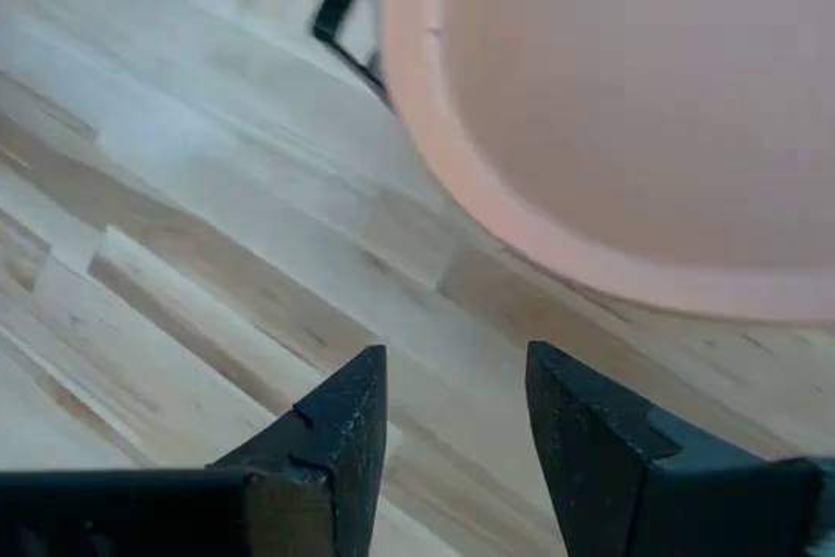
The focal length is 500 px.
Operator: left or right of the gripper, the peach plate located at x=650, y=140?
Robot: right
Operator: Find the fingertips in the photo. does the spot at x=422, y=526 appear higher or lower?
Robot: lower
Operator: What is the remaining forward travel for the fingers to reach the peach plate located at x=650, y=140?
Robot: 4.9 cm
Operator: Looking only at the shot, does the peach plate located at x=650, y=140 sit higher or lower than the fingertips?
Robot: higher
